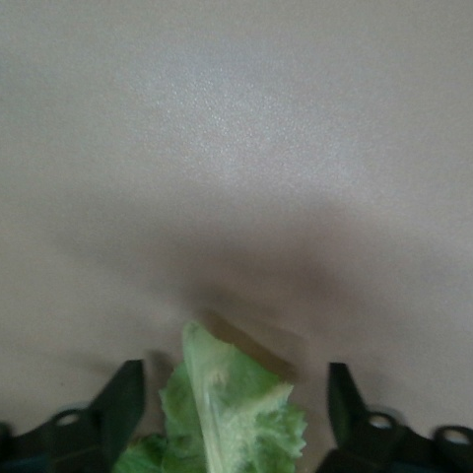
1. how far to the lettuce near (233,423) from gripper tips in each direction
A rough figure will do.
The TCP reaches the lettuce near (233,423) after a tool-frame translation of 0.00 m left, 0.01 m down and 0.02 m back.
